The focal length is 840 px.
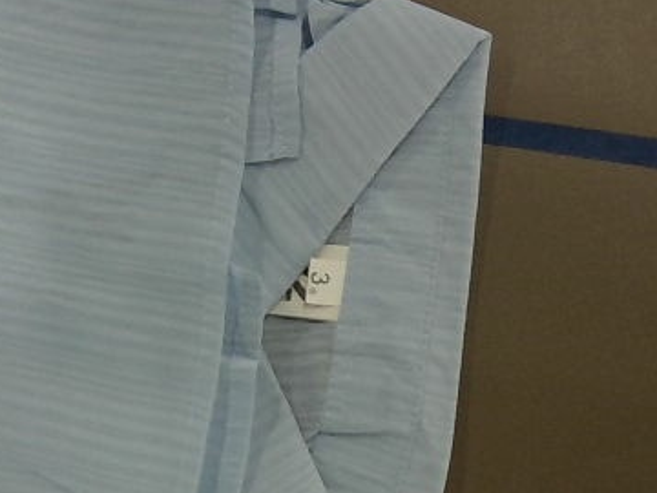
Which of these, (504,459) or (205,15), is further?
(205,15)

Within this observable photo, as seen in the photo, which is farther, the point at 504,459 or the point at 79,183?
the point at 79,183

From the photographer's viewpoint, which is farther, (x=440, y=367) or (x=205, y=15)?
(x=205, y=15)

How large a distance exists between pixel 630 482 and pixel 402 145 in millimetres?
130

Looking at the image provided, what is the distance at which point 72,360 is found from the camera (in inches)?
10.99

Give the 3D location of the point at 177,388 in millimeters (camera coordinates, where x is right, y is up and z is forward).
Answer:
(-49, -46, 274)

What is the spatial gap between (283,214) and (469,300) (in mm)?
68

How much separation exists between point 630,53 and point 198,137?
5.75 inches

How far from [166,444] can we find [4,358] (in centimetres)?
6.2

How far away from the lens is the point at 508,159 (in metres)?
0.279

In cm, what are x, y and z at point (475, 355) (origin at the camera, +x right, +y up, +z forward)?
(4.8, -3.5, 27.1)

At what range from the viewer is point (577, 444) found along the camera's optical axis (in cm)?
26.4

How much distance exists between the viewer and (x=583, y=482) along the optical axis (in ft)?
0.860

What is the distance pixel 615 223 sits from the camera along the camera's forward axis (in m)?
0.273

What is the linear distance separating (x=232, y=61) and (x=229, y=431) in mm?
124

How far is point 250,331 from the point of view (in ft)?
0.902

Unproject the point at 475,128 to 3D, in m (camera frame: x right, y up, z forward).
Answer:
(0.048, 0.038, 0.277)

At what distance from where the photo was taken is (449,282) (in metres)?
0.273

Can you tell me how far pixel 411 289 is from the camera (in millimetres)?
273

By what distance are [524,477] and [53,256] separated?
17.0 cm

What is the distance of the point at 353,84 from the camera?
0.919ft
